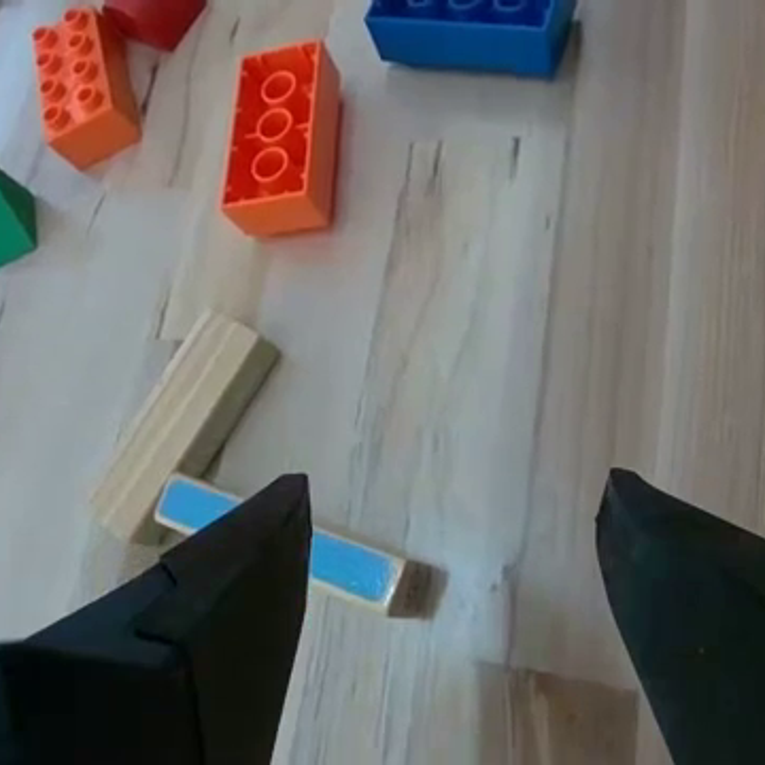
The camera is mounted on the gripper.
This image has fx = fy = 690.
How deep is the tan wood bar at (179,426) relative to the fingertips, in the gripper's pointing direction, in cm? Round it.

Looking down the gripper's axis, the fingertips are behind the tan wood bar at (179,426) by 10 centimeters.

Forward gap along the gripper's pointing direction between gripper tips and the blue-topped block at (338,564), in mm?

In the pointing direction, the distance still to close between the jaws and the blue-topped block at (338,564) is 51 millimeters.

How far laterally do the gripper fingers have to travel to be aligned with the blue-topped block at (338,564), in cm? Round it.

I need to move sideways to line up with the blue-topped block at (338,564), and the move is 2 centimeters to the left.

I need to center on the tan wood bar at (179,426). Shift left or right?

For alignment with the tan wood bar at (179,426), the direction of travel is left.

